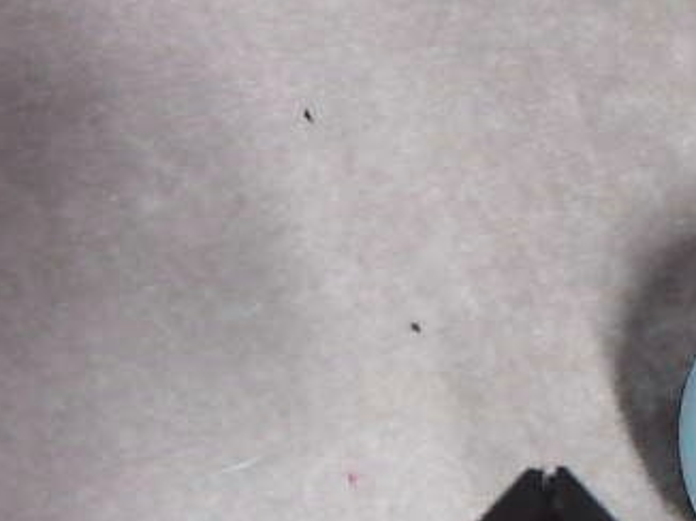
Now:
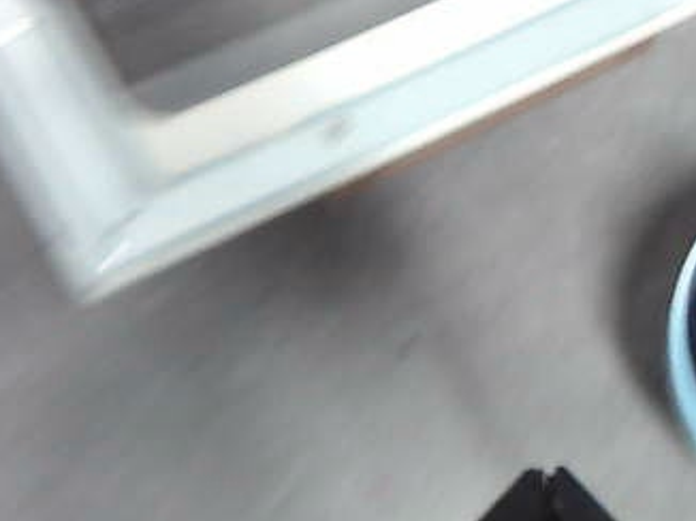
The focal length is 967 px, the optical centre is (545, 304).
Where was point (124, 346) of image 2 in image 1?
[100, 250]
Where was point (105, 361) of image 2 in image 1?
[73, 262]
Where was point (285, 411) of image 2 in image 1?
[270, 366]
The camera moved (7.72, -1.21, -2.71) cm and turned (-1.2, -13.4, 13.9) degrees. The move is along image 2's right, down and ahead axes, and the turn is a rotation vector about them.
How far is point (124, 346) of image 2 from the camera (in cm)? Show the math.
In image 1: (100, 250)
Lens distortion: small
With the camera's turn undone = (100, 250) rotated by (1.2, 13.4, -13.9) degrees = (347, 309)
Parallax in x = 347 − 124 = 223 px
Pixels from centre = 347 − 545 = -198 px
Depth = (focal length × move right − pixels from centre × move ahead) ÷ parallax = (967 × 7.72 − (-198) × (-2.71)) ÷ 223 = (7465.24 − 536.58) ÷ 223 = 6928.66 ÷ 223 = 31.1 cm
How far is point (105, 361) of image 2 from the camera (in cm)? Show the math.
In image 1: (73, 262)
Lens distortion: small
With the camera's turn undone = (73, 262) rotated by (1.2, 13.4, -13.9) degrees = (328, 326)
Parallax in x = 328 − 105 = 223 px
Pixels from centre = 328 − 545 = -217 px
Depth = (focal length × move right − pixels from centre × move ahead) ÷ parallax = (967 × 7.72 − (-217) × (-2.71)) ÷ 223 = (7465.24 − 588.07) ÷ 223 = 6877.17 ÷ 223 = 30.8 cm
